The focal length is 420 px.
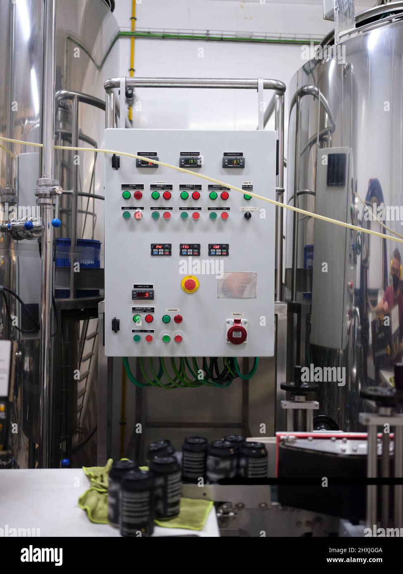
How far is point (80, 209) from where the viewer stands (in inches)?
82.6

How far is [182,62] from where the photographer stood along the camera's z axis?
284 cm

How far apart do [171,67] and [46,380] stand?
2.24 metres

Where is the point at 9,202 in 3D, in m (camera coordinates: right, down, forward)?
(-0.82, -0.36, 1.78)

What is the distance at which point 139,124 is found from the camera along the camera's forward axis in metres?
2.89

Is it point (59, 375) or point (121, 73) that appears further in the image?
point (121, 73)

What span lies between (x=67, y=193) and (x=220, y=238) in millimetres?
792

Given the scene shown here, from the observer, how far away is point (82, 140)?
2096 millimetres

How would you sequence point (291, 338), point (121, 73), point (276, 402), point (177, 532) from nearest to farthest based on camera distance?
point (177, 532) → point (276, 402) → point (291, 338) → point (121, 73)

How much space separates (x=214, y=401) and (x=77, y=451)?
1115 millimetres

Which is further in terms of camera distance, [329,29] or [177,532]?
[329,29]

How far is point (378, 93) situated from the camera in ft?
5.85

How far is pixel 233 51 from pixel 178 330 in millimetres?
2082

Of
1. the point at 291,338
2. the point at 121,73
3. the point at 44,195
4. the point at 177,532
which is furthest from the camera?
the point at 121,73

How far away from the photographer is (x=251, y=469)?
87cm

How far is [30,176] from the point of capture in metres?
1.82

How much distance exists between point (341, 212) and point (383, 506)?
1353 millimetres

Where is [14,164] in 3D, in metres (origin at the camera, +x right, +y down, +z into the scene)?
(-0.80, -0.52, 1.79)

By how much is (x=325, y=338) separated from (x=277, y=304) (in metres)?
0.28

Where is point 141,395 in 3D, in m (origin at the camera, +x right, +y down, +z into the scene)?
(-0.41, 0.74, 2.85)

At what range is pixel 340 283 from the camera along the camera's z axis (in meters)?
1.88

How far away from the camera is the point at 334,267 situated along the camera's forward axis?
1.91m

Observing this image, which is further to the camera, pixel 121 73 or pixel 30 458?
pixel 121 73
